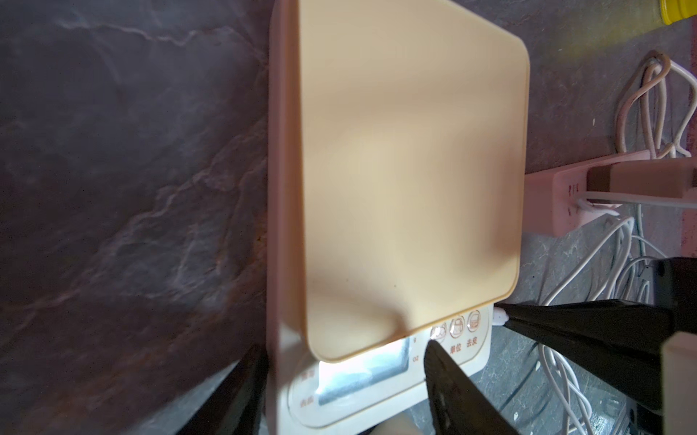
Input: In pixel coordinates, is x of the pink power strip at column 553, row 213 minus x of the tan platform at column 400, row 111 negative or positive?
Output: Positive.
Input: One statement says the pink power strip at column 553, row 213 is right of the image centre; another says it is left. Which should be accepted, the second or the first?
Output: The first.
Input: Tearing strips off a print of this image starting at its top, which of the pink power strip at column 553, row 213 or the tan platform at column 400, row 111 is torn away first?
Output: The tan platform.
